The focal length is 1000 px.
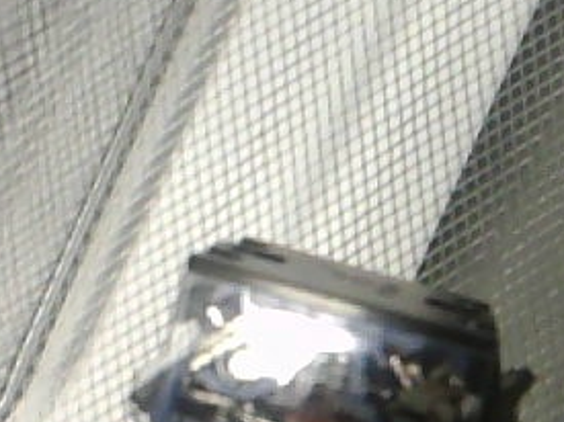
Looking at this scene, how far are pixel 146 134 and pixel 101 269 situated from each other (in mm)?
45

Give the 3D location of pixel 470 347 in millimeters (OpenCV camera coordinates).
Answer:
(20, 15, 108)

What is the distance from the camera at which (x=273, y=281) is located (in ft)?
0.37

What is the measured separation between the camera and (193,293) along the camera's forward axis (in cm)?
11.3

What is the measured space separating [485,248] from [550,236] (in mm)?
18

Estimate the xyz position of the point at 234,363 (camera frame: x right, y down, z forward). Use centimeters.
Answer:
(-0.5, 1.7, 11.0)

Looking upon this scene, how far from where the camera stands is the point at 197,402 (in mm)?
110

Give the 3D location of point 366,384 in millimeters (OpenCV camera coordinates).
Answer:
(9, 19, 107)

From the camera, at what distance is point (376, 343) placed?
0.11 metres

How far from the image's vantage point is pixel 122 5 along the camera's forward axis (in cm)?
32.1

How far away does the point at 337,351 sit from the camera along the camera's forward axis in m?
0.11

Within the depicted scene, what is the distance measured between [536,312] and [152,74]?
139 millimetres

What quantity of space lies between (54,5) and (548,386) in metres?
0.19

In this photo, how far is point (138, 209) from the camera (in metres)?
0.32

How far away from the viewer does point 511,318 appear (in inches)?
10.80

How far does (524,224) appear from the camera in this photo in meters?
0.28
